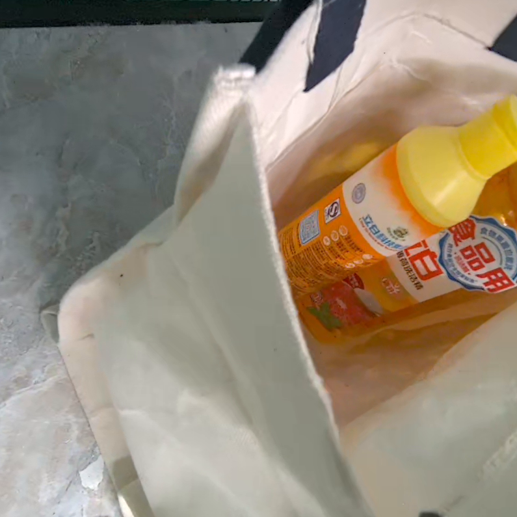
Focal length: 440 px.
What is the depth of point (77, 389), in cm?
29.1
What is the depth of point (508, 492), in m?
0.162
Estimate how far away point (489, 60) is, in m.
0.268
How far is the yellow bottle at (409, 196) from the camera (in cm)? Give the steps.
Real size ≈ 5.2 cm
Endpoints: (386, 149), (429, 235)
Size in the image = √((429 - 386)² + (235 - 149)²) = 96 px
Distance from the camera = focal length · real size / size in the image = 440 · 5.2 / 96 = 23.8 cm
